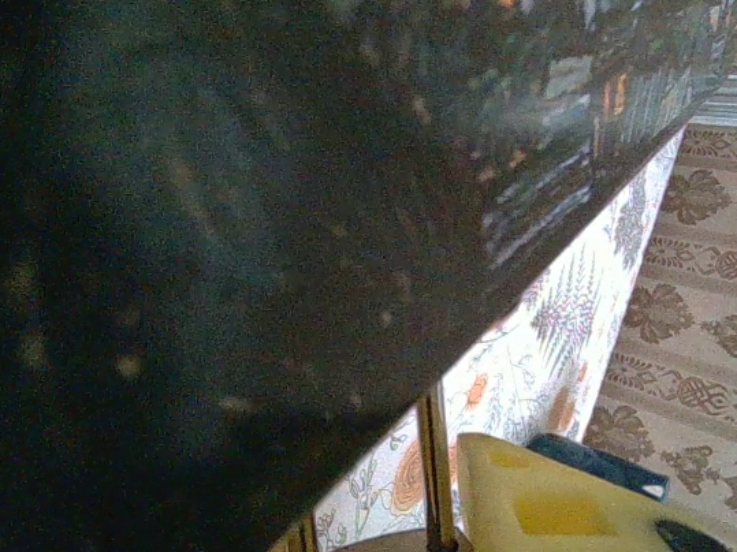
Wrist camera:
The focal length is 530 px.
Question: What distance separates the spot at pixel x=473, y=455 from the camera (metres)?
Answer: Around 0.081 m.

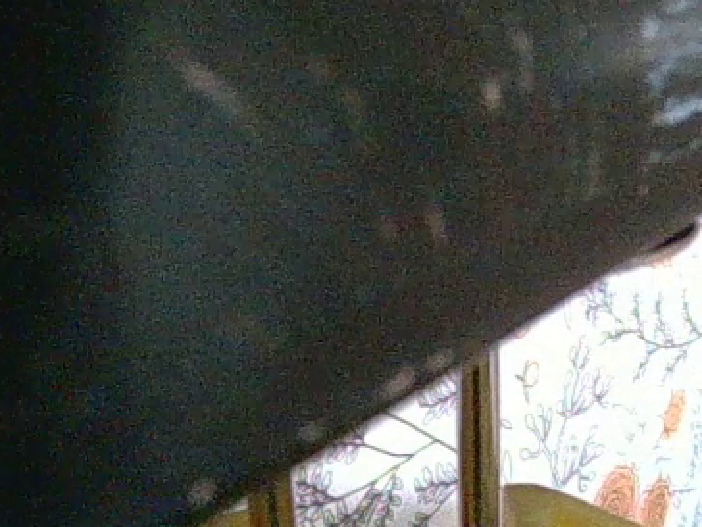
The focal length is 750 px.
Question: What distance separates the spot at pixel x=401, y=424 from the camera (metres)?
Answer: Around 0.163 m.

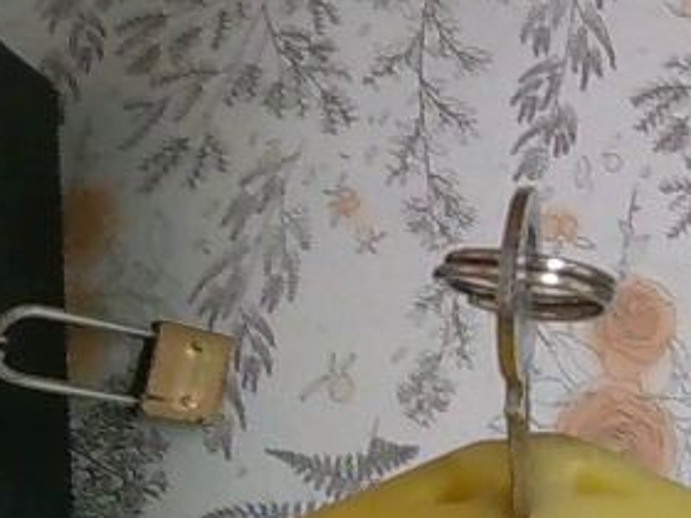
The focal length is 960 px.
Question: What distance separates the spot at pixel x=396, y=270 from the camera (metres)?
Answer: Around 0.335 m.

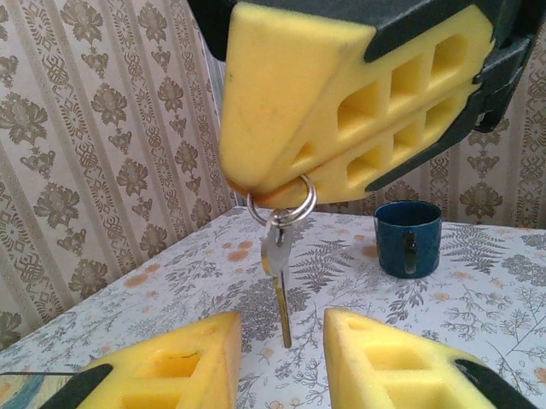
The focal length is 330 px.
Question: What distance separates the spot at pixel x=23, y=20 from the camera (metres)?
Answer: Around 0.473 m.

